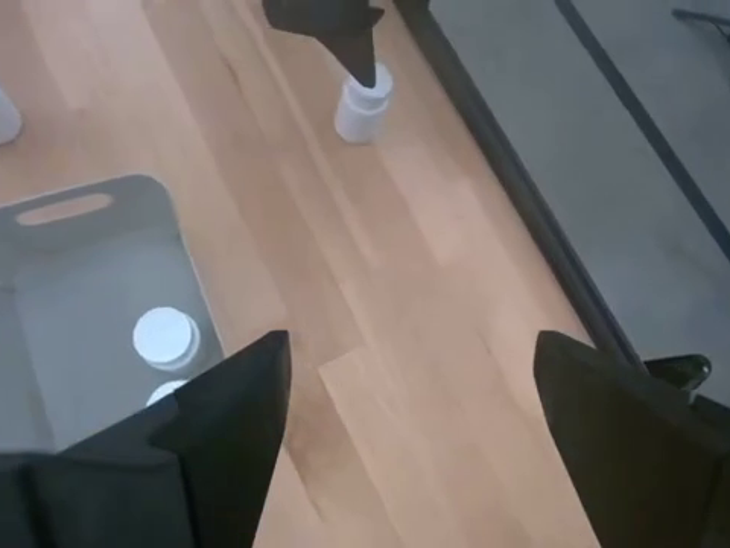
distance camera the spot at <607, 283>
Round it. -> 152 centimetres
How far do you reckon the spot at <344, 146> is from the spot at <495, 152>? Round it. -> 15 centimetres
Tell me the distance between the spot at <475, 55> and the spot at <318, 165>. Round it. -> 141 centimetres
